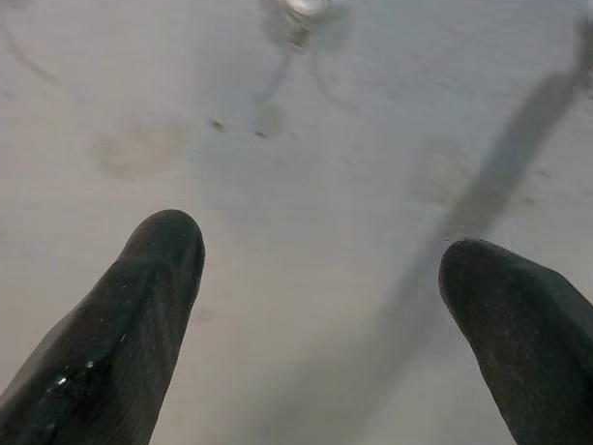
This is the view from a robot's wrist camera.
Now find how far the point at 376,239 is from the point at 555,205. Give it in metres. Leave out the unit.
0.15

Can you tell how far the point at 555,205 is from the camera? Give it in metres. Leave out the unit.
0.33

Range to the point at 226,151? Give it in metres. Leave out the unit.
0.32

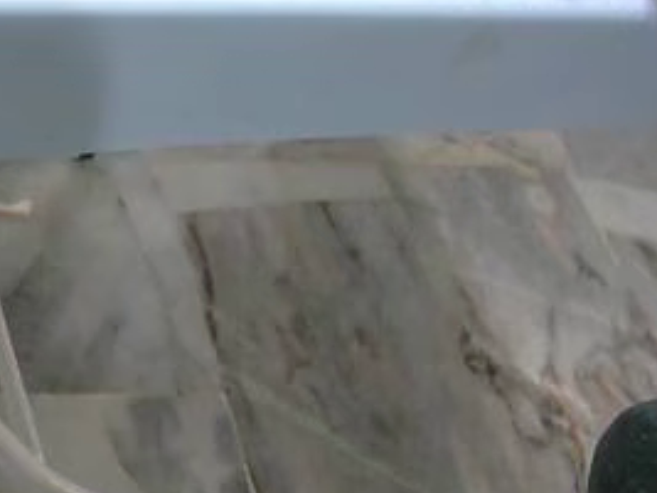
Now find how far the point at 52,18 is from the point at 431,353. Give it in metres. Leave out the unit.
1.01

Can you tell how far the point at 463,87 is from the camera? Give it in metres. Leave out the unit.
0.28

Range to the point at 126,237? Give it in metres. Leave out the unit.
1.13

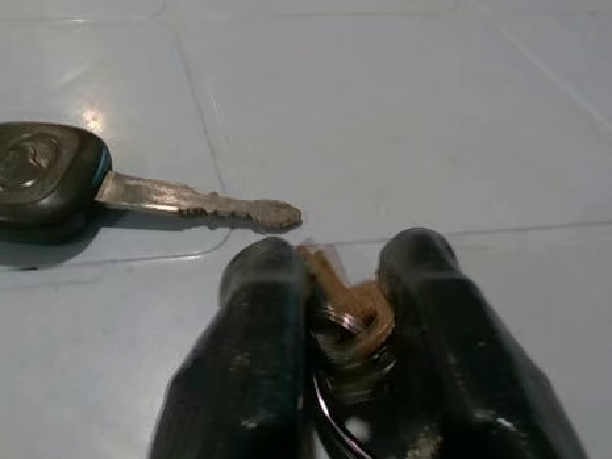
Now find how far the point at 132,30 is from the point at 492,243. Give it in metres. Leave out the unit.
0.15

Can you tell how far the point at 84,293 is from the camera? Give it in metres. Leave out the unit.
0.11

Range to the point at 132,30? Give it in metres. Leave out the unit.
0.20

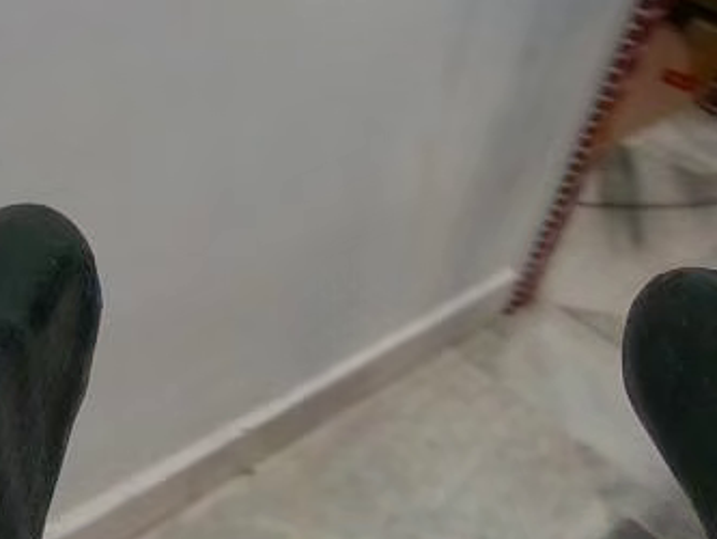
Now find how far the point at 352,214 is from the point at 468,180. Give it in metres. Leave out the unit.
0.19

Can you tell how far the point at 470,33 is from the camera? Give it in metres. Leave out the unit.
0.86

Range to the point at 485,296? Give it in metres. Leave out the unit.
1.27

